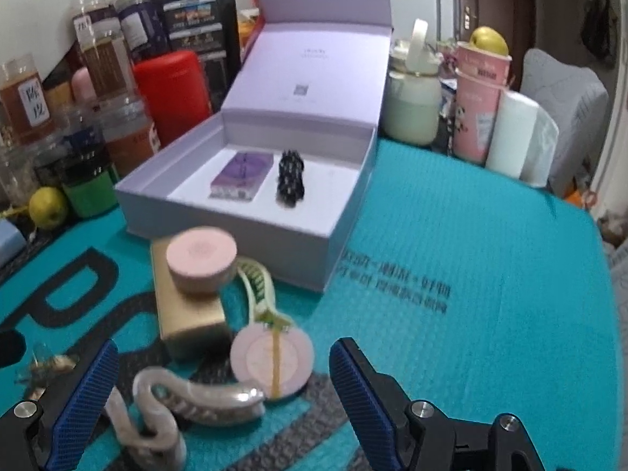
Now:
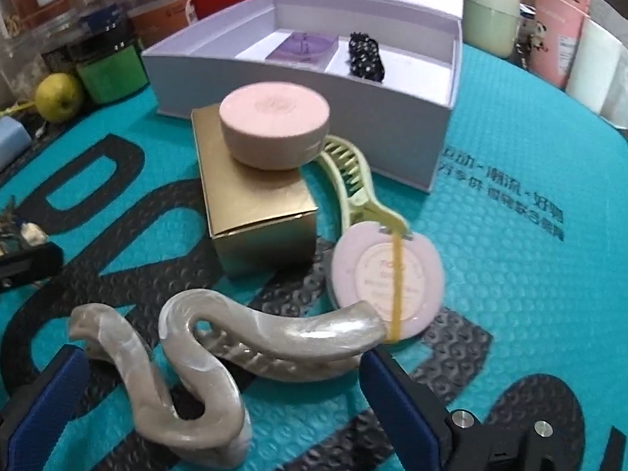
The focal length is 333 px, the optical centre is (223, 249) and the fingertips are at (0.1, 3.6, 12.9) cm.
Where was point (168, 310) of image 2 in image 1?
[137, 379]
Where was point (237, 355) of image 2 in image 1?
[181, 409]
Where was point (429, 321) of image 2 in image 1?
[302, 385]
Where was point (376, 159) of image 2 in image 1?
[282, 271]
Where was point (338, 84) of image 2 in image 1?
[249, 224]
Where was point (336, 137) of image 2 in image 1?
[250, 260]
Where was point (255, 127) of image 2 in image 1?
[187, 268]
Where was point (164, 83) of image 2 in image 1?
[129, 211]
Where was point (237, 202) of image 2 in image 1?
[177, 313]
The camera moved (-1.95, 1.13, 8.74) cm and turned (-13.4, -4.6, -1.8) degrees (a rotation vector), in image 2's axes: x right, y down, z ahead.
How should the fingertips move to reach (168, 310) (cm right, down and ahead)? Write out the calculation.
Match in image 1: (137, 379)
Lens distortion: too large to triangulate
Depth ≈ 11.8 cm
Right of the camera = (x − centre x) × depth / focal length = (168 − 223) × 11.8 / 333 = -1.9 cm
Down from the camera = (y − centre y) × depth / focal length = (310 − 249) × 11.8 / 333 = 2.2 cm
From the fingertips = (right, down, depth) − fingertips = (-1.9, 2.2, 11.8) − (0.1, 3.6, 12.9) = (-2.0, -1.4, -1.1) cm
Between the fingers? maybe
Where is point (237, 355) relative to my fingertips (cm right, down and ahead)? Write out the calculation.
Match in image 1: (181, 409)
Lens distortion: too large to triangulate
Depth ≈ 11.8 cm
Right of the camera = (x − centre x) × depth / focal length = (237 − 223) × 11.8 / 333 = 0.5 cm
Down from the camera = (y − centre y) × depth / focal length = (355 − 249) × 11.8 / 333 = 3.8 cm
From the fingertips = (right, down, depth) − fingertips = (0.5, 3.8, 11.8) − (0.1, 3.6, 12.9) = (0.4, 0.2, -1.1) cm
Between the fingers? yes
